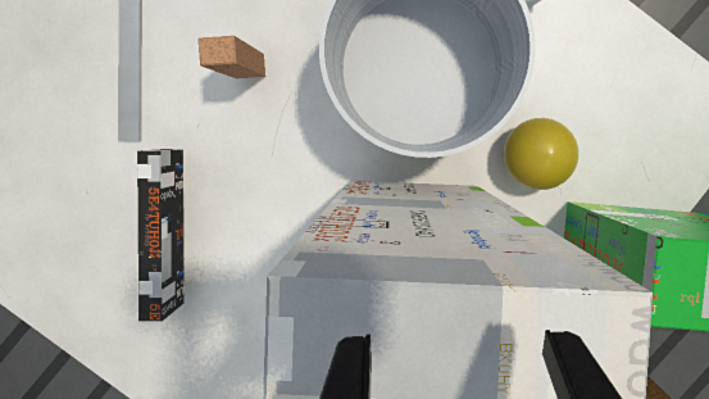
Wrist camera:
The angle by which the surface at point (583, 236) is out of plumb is 0 degrees.
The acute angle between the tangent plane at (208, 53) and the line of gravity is 90 degrees.
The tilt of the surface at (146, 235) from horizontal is 0 degrees.
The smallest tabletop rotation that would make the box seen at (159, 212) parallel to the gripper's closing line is 88 degrees.
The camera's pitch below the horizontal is 82 degrees.
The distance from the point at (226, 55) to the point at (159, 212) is 9.5cm.
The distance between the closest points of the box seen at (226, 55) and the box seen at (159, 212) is 5.2cm.
